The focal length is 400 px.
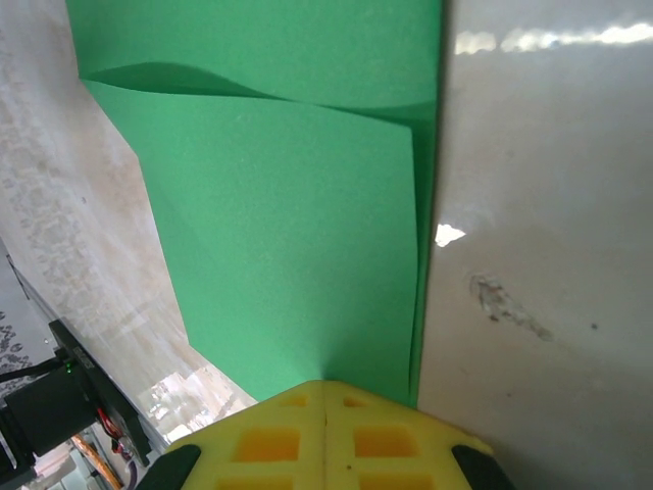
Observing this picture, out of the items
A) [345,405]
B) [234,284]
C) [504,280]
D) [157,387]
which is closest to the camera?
[504,280]

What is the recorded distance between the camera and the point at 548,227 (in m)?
0.044

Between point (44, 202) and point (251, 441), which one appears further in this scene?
point (44, 202)

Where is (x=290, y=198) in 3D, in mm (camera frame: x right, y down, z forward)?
(-7, -9, 72)

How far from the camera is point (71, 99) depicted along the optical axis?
13.3 centimetres

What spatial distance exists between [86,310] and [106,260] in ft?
0.397

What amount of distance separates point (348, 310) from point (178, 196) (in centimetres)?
5.8

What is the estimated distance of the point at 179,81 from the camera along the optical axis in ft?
0.265

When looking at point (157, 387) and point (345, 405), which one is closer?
point (345, 405)

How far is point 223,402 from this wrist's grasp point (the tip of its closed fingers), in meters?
0.071

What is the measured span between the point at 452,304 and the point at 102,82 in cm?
10.5

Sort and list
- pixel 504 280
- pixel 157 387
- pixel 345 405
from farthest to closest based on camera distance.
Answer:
pixel 157 387, pixel 345 405, pixel 504 280

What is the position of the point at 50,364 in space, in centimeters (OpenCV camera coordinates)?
(-24.0, 10.0, 34.4)

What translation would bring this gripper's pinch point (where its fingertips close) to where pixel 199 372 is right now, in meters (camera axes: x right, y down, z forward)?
(-0.050, 0.012, 0.062)

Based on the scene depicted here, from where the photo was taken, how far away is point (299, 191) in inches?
2.72

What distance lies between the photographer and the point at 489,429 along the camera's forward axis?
0.204 feet

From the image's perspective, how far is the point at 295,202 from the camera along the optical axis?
7.1 cm

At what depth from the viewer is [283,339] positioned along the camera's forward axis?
0.308ft

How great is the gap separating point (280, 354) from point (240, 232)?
0.105 feet

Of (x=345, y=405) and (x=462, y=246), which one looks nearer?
(x=462, y=246)

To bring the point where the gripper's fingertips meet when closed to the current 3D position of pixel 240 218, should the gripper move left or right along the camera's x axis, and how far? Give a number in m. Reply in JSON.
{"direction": "left", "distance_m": 0.019}

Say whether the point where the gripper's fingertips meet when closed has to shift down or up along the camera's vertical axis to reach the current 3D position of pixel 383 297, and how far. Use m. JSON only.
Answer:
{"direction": "up", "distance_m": 0.027}

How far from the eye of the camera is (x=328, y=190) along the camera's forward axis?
0.211ft

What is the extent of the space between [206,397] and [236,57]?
137 millimetres

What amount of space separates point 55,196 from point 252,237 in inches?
6.84

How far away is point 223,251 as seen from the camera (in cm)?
9.8

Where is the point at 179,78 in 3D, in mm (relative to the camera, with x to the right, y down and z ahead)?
(-30, -34, 80)
